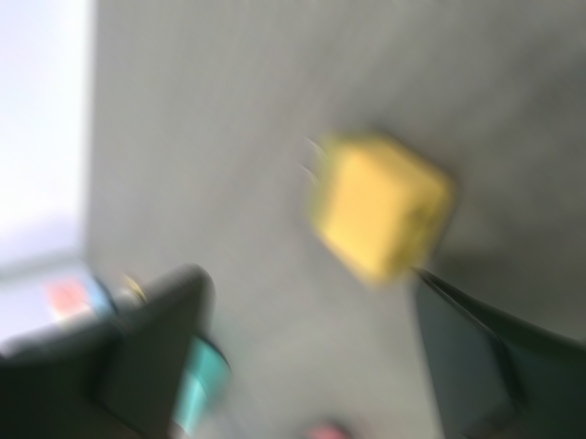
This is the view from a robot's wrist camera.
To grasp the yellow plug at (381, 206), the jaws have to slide right.
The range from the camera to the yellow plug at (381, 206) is 12 cm.
